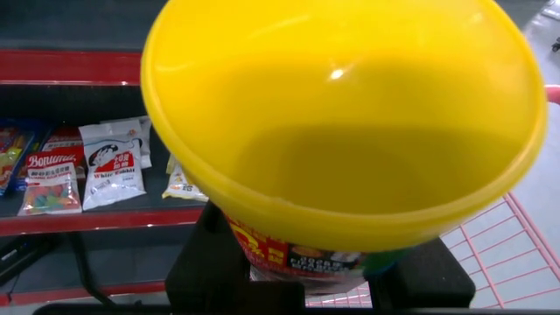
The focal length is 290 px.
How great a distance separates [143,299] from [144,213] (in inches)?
18.18

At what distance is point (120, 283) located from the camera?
90.0 centimetres

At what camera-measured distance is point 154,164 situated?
0.710 m

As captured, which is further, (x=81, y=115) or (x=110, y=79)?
(x=81, y=115)

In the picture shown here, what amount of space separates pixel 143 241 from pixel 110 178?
1.315 ft

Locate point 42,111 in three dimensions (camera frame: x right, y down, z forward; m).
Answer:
(-0.630, -0.125, 0.737)

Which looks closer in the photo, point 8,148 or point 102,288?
point 8,148

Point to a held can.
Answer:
(341, 114)

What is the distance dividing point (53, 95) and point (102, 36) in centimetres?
50.9

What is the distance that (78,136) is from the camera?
2.383ft

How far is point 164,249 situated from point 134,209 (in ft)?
1.224

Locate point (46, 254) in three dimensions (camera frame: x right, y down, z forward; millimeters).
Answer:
(-778, 314, 930)

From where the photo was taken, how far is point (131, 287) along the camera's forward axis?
90.6 cm

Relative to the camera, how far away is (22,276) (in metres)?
0.891

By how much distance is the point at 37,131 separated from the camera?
70.8 cm

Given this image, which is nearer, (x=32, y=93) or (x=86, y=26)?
(x=86, y=26)

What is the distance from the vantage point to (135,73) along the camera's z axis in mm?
343

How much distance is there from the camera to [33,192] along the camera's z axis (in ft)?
2.059
